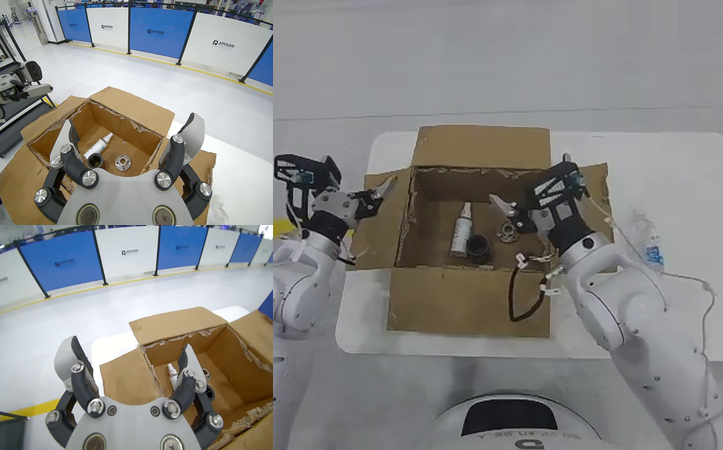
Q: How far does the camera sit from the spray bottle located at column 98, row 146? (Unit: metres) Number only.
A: 0.4
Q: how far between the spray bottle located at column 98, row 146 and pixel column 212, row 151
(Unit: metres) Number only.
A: 0.5
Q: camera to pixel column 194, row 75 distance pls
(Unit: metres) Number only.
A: 2.2
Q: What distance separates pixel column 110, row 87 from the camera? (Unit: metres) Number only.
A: 0.4
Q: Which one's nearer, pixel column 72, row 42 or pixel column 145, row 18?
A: pixel column 145, row 18
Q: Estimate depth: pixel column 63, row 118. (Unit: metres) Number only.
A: 0.3
